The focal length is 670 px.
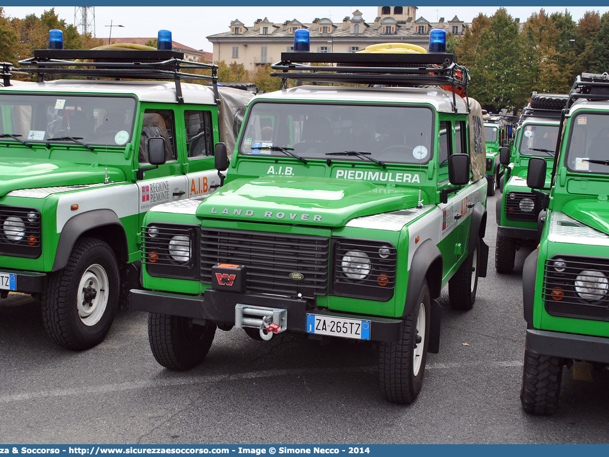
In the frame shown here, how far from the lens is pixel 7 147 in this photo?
21.7 ft

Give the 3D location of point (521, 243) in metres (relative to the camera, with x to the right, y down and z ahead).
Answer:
(3.04, 0.21, 9.46)

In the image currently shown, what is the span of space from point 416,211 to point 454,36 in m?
77.7

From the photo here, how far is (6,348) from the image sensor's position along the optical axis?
5712mm

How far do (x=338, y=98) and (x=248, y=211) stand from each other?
178cm

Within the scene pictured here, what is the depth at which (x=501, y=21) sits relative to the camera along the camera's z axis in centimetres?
5601

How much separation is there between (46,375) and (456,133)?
162 inches

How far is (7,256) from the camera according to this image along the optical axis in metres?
5.30

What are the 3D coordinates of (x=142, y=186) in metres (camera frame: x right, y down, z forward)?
(-1.56, -0.40, 6.48)

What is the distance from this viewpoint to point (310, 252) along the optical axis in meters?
4.34

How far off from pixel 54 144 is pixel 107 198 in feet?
3.48

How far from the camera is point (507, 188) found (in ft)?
29.6

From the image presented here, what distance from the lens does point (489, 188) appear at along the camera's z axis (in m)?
19.7

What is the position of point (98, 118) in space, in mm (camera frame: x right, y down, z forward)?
(-2021, -1080, 6575)

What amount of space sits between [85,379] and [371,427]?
2221 mm

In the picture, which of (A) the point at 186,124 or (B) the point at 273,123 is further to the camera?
(A) the point at 186,124

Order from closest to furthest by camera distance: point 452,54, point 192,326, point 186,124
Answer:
point 192,326 < point 452,54 < point 186,124

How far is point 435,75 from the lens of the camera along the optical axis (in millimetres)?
6066

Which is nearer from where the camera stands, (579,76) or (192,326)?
(192,326)

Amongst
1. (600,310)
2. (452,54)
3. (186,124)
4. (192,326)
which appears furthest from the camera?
(186,124)

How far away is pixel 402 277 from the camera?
424 centimetres

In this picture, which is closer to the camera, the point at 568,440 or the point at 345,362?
the point at 568,440

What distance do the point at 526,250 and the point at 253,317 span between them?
823 centimetres
